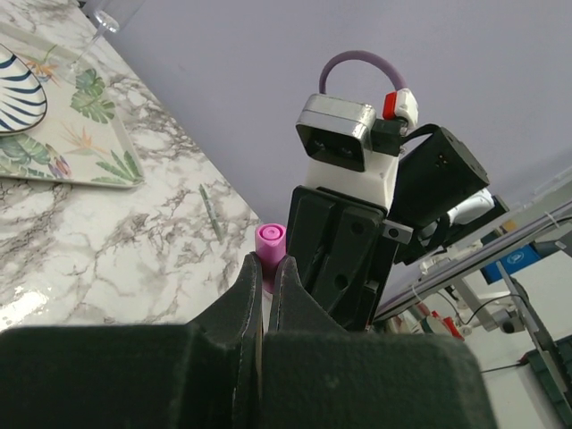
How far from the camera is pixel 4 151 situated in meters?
0.430

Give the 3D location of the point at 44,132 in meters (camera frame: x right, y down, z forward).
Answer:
(-0.347, -0.122, 0.492)

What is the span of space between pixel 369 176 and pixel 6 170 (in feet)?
1.446

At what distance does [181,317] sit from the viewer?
505 millimetres

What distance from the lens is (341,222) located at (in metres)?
0.206

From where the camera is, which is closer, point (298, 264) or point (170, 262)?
point (298, 264)

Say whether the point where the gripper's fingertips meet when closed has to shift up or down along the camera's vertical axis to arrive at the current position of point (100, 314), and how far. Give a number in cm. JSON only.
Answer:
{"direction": "down", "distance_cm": 9.5}

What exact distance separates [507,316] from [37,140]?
99.2 cm

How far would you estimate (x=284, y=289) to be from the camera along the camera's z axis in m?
0.102

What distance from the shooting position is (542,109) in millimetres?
738

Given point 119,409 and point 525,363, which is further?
point 525,363

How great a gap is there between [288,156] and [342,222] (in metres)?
0.660

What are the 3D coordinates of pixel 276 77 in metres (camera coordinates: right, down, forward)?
(-0.027, -0.321, 0.793)

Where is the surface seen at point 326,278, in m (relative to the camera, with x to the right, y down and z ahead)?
(0.022, 0.035, 0.206)

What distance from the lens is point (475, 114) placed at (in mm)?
763

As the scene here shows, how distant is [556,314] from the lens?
2.795 meters

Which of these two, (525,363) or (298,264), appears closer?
(298,264)

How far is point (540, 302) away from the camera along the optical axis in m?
2.959

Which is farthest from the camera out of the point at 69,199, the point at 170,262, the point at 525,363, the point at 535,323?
the point at 525,363

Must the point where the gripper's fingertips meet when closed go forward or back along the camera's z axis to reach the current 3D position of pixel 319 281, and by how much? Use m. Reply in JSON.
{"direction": "forward", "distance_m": 0.058}

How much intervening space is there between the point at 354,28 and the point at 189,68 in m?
0.385

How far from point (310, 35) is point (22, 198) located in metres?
0.622

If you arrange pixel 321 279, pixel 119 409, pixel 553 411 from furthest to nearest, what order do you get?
pixel 553 411 > pixel 321 279 > pixel 119 409

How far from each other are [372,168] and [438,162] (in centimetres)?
6.9

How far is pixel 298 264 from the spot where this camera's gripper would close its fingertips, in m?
0.068

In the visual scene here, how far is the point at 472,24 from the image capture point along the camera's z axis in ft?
2.305

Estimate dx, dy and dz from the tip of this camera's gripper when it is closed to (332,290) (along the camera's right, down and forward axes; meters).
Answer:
(0.032, 0.023, 0.054)
